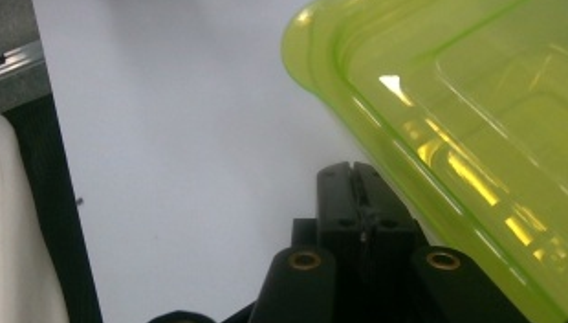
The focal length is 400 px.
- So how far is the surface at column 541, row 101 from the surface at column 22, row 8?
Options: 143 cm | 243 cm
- 143 cm
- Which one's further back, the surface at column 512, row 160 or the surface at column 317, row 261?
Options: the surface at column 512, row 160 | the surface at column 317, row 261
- the surface at column 512, row 160
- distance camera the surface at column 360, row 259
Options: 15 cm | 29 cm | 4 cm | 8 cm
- 8 cm
